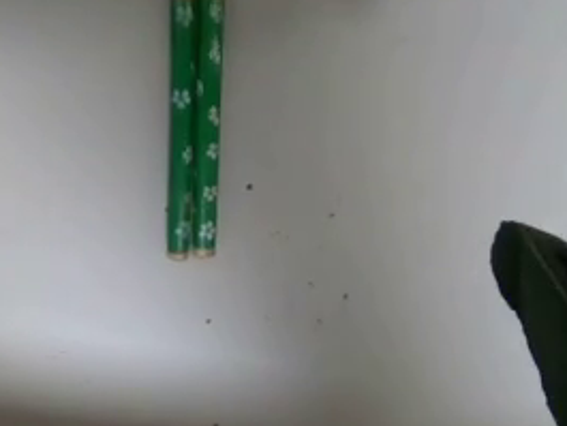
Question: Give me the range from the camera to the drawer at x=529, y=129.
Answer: 21.3 cm

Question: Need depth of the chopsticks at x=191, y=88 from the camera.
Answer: 19.1 cm

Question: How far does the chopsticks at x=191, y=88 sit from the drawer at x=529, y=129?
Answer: 9.7 cm

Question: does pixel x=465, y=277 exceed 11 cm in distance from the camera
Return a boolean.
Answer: True

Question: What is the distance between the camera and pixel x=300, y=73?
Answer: 20.0 cm

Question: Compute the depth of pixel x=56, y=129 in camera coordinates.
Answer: 19.5 cm

